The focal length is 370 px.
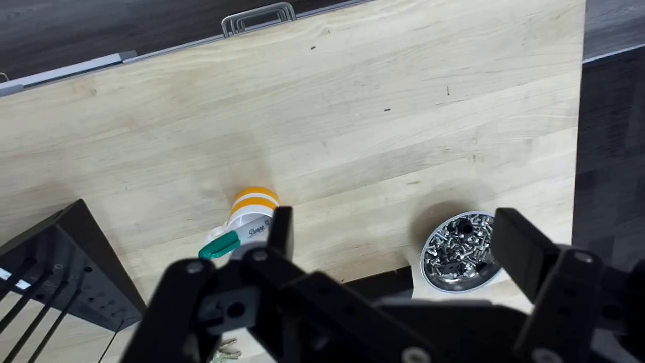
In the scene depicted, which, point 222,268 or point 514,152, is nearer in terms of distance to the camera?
point 222,268

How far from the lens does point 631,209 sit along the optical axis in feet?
5.833

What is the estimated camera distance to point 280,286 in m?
0.098

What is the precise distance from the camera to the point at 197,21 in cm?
115.6

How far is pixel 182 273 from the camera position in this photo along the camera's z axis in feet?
0.339

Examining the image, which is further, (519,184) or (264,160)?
(519,184)

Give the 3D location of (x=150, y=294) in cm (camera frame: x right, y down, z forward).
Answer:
(-26.1, 16.8, 55.6)

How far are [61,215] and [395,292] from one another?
1.520 ft

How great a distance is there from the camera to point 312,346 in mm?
101

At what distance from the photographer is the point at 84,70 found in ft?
1.395

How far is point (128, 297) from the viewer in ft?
1.740

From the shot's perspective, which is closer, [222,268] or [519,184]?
[222,268]

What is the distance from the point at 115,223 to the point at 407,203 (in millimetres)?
413

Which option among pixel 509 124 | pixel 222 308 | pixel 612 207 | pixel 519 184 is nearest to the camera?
pixel 222 308

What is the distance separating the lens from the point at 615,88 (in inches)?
59.01

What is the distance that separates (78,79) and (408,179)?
0.436m

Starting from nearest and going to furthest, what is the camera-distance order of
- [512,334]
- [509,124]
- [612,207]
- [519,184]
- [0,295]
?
[512,334] → [0,295] → [509,124] → [519,184] → [612,207]

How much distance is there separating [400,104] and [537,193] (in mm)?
279

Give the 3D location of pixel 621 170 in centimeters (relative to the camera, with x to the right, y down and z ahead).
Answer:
(133.8, -5.5, 167.1)

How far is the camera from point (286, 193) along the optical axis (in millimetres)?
522

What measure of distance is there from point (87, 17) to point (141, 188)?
3.042 feet

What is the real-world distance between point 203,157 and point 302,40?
19.4 centimetres

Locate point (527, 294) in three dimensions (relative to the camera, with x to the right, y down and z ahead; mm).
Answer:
(74, 41, 134)
